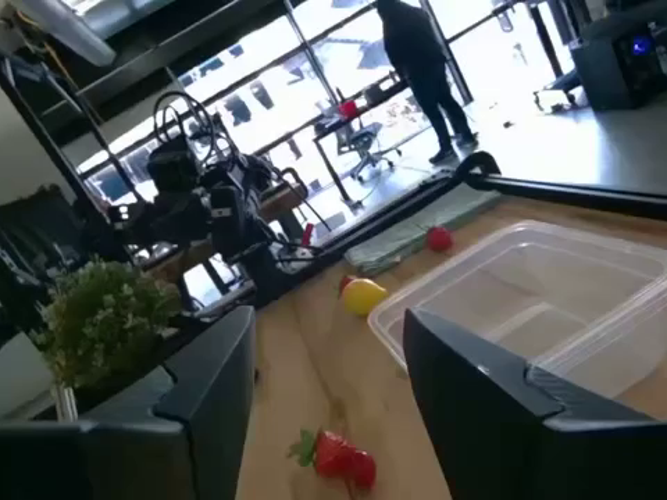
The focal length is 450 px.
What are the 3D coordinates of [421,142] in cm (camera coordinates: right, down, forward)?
(84.8, -104.8, 447.3)

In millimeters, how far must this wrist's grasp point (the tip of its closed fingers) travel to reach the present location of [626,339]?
239

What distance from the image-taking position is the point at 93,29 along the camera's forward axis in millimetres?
3942

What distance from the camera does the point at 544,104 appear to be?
13.508 feet

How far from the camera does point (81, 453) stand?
0.107ft

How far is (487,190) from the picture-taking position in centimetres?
70.8

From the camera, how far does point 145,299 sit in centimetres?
57.1

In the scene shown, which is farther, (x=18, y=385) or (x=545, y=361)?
(x=18, y=385)

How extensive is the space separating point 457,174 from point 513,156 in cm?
316.2

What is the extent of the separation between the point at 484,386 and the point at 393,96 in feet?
15.30

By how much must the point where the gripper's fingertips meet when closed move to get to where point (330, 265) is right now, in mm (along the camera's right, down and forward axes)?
(-10, 9, 671)

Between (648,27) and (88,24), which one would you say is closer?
(648,27)

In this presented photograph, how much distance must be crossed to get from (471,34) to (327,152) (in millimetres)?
1760

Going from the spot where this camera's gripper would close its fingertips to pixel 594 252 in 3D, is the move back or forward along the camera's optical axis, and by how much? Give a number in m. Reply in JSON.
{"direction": "forward", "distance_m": 0.225}

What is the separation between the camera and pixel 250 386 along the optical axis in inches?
3.70

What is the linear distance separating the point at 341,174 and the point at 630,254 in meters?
4.30

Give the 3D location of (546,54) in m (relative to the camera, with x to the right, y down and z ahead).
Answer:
(1.874, -1.725, 4.114)

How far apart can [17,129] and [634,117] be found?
16.951 feet

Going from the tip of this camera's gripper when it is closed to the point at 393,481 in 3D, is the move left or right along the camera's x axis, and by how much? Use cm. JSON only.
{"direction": "right", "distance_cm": 4.0}

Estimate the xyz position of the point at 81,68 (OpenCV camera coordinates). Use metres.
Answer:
(-2.571, -1.849, 4.386)

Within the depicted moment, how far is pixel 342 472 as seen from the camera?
340 millimetres

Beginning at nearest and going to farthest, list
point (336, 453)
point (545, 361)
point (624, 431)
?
point (624, 431) < point (545, 361) < point (336, 453)

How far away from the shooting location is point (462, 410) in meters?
0.08

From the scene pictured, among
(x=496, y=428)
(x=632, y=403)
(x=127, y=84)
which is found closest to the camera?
(x=496, y=428)

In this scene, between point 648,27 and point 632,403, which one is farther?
point 648,27

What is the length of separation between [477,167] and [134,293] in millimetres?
586

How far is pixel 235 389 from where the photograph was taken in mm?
79
